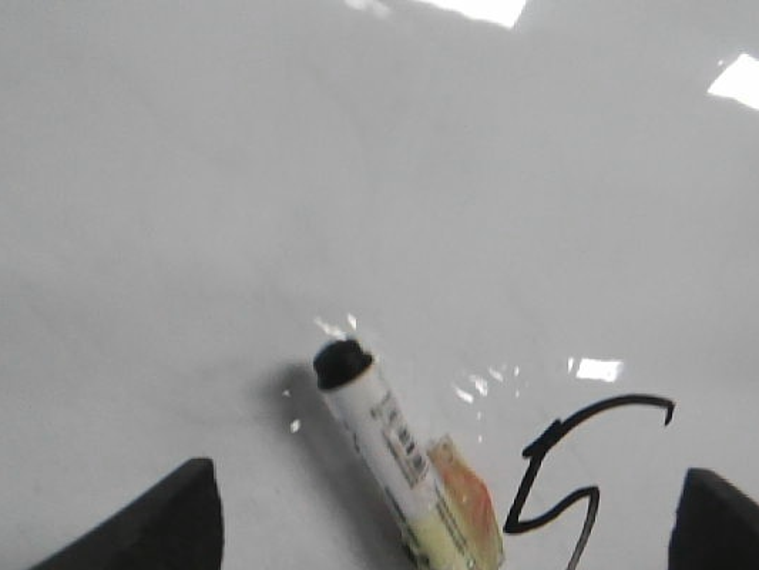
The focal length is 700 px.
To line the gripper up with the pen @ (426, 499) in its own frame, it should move 6 mm to the left and 44 mm down.
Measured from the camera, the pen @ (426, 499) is 193 mm away.
